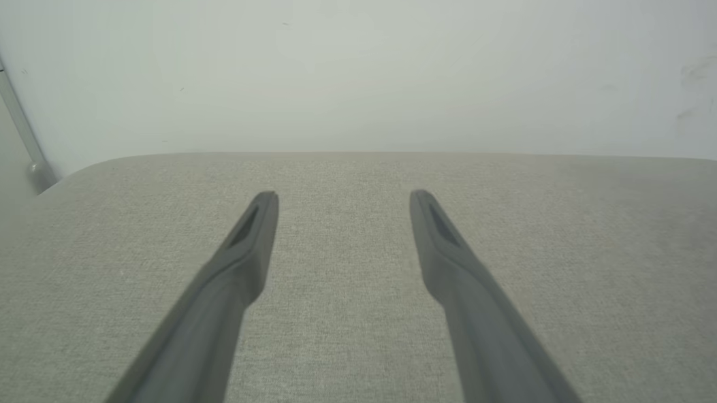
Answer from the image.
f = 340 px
depth gap the surface at 444,76 vs the surface at 359,388: 423 millimeters
the surface at 578,118 or the surface at 35,329 in front: the surface at 35,329
farther object (the surface at 59,234 | the surface at 496,336): the surface at 59,234
depth reading for the surface at 251,175: 426 millimeters
the surface at 444,76 → the surface at 251,175 length: 425 millimeters
measured distance the surface at 59,234 to the surface at 578,118: 879 millimeters
point-to-point distance the surface at 359,388–the surface at 35,329: 236 millimeters
